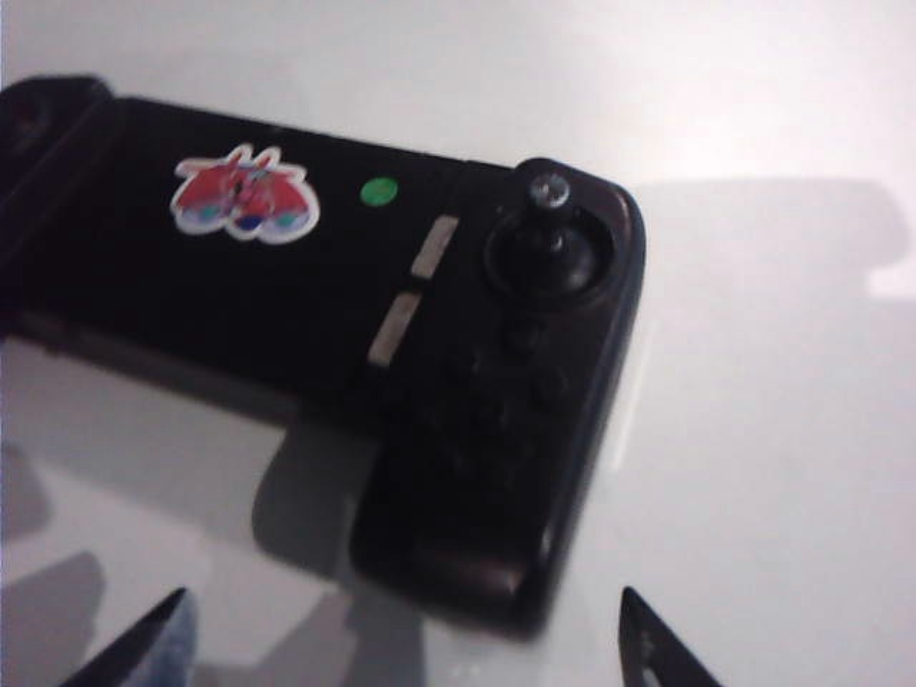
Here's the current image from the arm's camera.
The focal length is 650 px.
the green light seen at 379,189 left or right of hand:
left
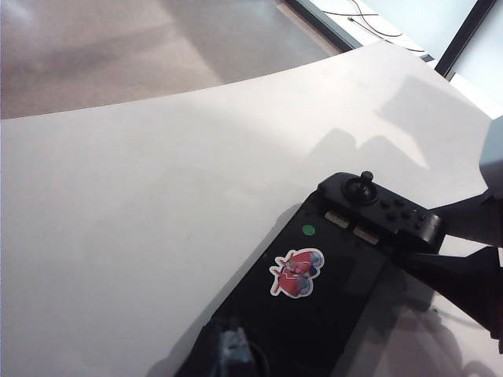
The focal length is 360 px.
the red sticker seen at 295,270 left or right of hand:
right
